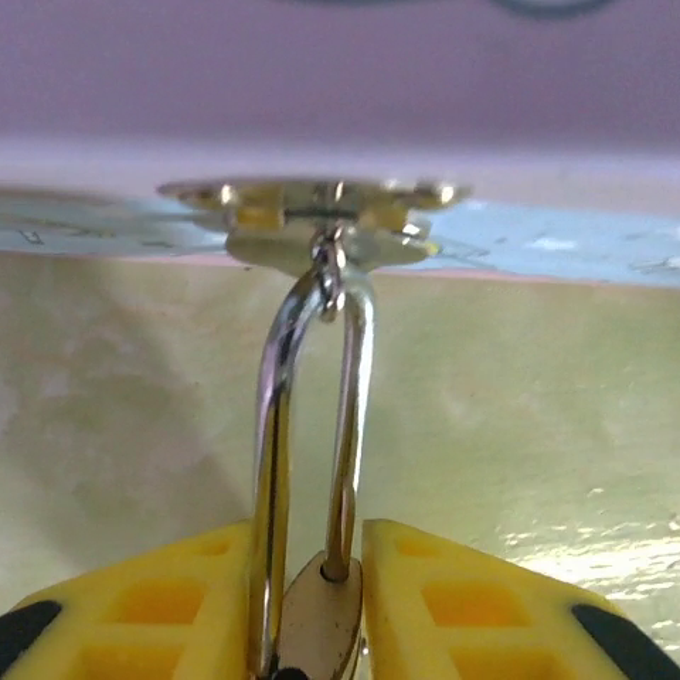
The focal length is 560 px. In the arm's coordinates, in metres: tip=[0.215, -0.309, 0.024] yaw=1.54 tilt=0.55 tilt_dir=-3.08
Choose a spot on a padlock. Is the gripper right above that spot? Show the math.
Padlock: at (320, 624)
Going straight down, the gripper lands at: (315, 498)
Error right in the picture: about 0.002 m
Error up in the picture: about -0.012 m
Picture right, in the arm's axes = (cos(yaw), sin(yaw)) = (cos(1.54), sin(1.54)) = (0.031, 1.000)
Picture up, in the arm's axes = (-sin(yaw), cos(yaw)) = (-1.000, 0.031)
Move = error right * picture right + error up * picture up = 0.002 * (0.031, 1.000) + (-0.012) * (-1.000, 0.031) = (0.012, 0.002) m
Target = tip + move = (0.215, -0.309) + (0.012, 0.002) = (0.227, -0.307) m
Length of the move = sqrt(0.012^2 + 0.002^2) = 0.012 m
Lined up (within 0.02 m)? 0.012 < 0.02, so yes
